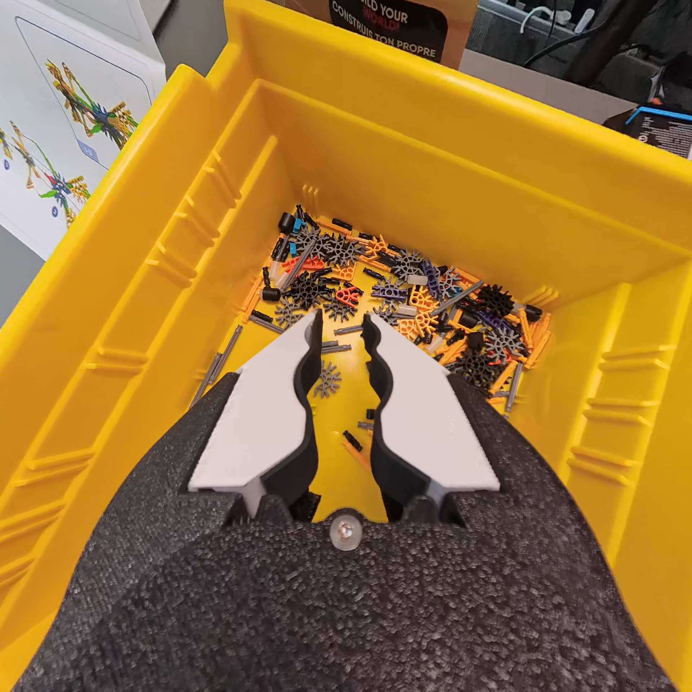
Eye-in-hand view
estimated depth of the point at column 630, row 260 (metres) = 0.129
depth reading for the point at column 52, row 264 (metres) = 0.091
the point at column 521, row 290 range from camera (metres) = 0.180
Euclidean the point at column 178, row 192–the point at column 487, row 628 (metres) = 0.155
